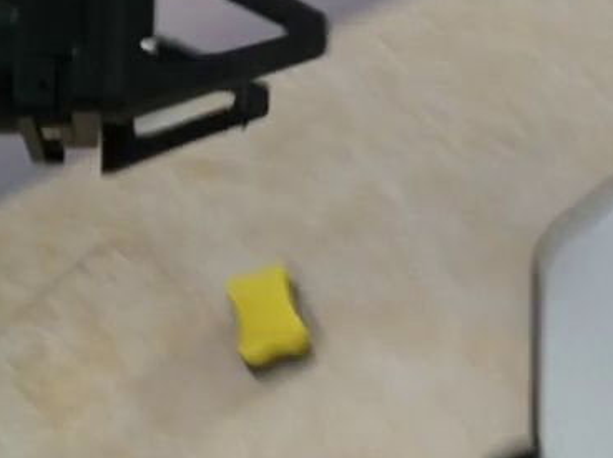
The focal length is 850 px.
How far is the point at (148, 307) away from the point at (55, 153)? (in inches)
approx 9.8in
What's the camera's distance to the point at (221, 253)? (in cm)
Around 56.5cm.
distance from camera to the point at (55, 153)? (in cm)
30.9cm, roughly.
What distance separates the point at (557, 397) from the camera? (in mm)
Around 391mm.
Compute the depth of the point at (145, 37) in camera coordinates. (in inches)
Maybe 10.1in.
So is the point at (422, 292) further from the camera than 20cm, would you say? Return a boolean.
true
